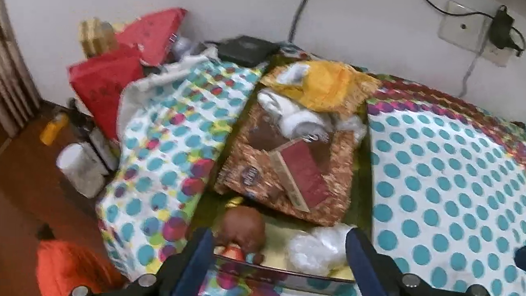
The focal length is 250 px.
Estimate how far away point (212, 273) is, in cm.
22.4
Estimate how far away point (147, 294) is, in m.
0.066
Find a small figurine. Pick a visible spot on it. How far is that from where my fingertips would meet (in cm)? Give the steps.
Where the fingertips would meet: pixel (278, 227), depth ~ 13.1 cm
Small figurine: pixel (243, 224), depth ~ 21.5 cm
Ahead = object depth - fingertip depth = 21.5 - 13.1 = 8.4 cm
Right of the fingertips ~ -3.1 cm
Down from the fingertips ~ 2.0 cm
Distance = sqrt(ahead**2 + right**2 + down**2) = sqrt(8.4**2 + (-3.1)**2 + 2.0**2) = 9.2 cm
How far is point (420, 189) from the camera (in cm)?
28.8
